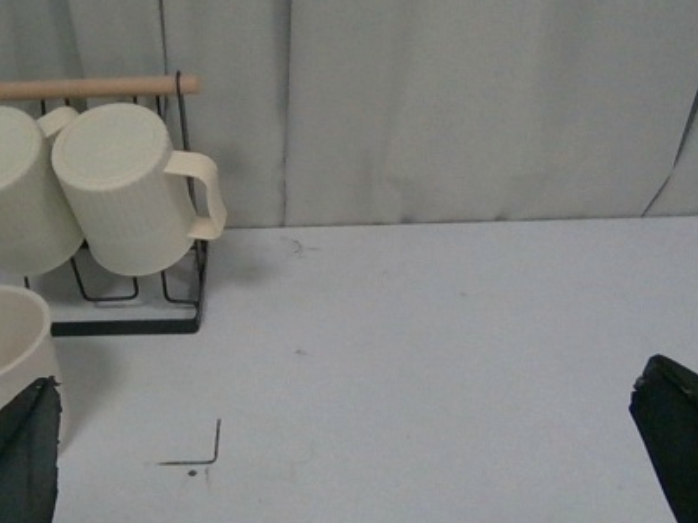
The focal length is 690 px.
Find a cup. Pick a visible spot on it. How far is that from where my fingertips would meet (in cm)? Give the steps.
Where the fingertips would meet: pixel (318, 381), depth ~ 10.0 cm
Cup: pixel (118, 167), depth ~ 42.5 cm
Forward = object depth - fingertip depth = 42.5 - 10.0 = 32.5 cm
Right of the fingertips ~ -9.7 cm
Down from the fingertips ~ -5.9 cm
Straight-line distance = sqrt(forward**2 + right**2 + down**2) = sqrt(32.5**2 + (-9.7)**2 + (-5.9)**2) = 34.4 cm
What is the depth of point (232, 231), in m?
0.657
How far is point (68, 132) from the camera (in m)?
0.446
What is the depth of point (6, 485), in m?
0.080
